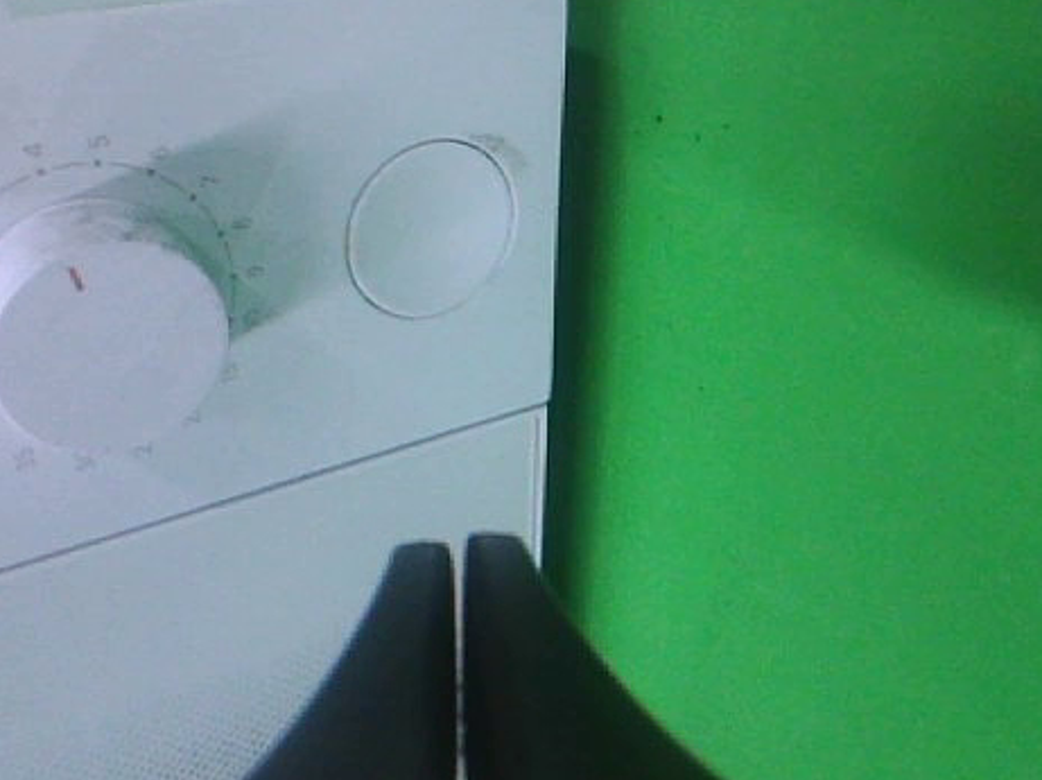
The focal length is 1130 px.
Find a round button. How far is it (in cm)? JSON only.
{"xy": [428, 227], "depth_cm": 20.5}
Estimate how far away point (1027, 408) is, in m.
0.15
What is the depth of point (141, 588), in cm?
21.5
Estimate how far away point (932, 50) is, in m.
0.15
